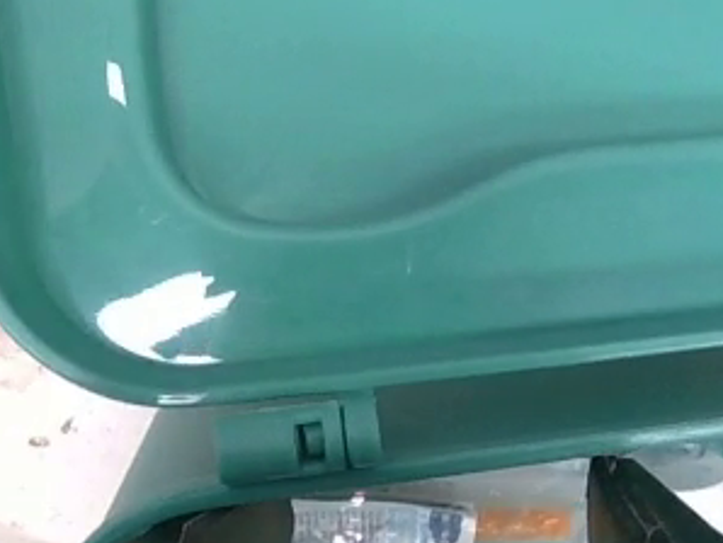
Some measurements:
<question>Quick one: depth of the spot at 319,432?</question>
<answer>Close to 11 centimeters.</answer>
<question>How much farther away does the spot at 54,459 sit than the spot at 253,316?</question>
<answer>By about 12 centimeters.</answer>
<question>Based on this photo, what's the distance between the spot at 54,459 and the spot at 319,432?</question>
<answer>Around 15 centimeters.</answer>
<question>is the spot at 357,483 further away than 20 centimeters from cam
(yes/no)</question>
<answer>No</answer>
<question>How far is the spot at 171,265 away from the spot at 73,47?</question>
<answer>roughly 3 centimeters</answer>
